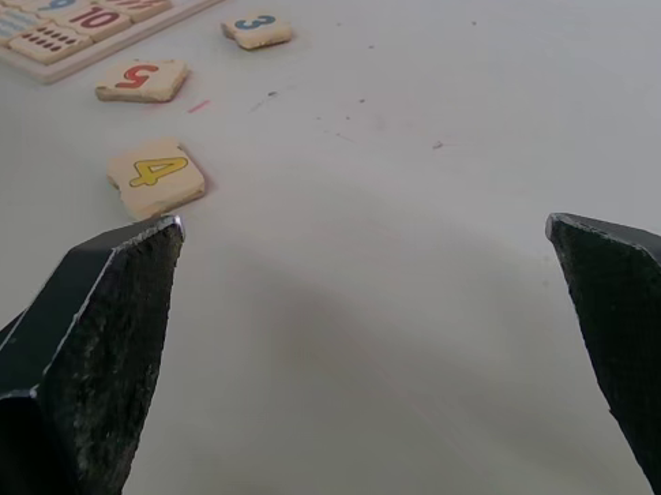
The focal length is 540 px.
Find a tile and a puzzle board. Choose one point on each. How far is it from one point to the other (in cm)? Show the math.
Tile: pixel (157, 177), depth ≈ 17.8 cm
Puzzle board: pixel (105, 3), depth ≈ 29.7 cm
Difference in the image plane ≈ 12.2 cm
Depth difference = 29.7 − 17.8 = 11.9 cm
Total distance = √(difference in the image plane² + depth difference²) = √(12.2² + 11.9²) = 17.0 cm
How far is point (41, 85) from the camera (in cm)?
24.0
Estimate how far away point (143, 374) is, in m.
0.080
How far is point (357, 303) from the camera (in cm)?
14.1
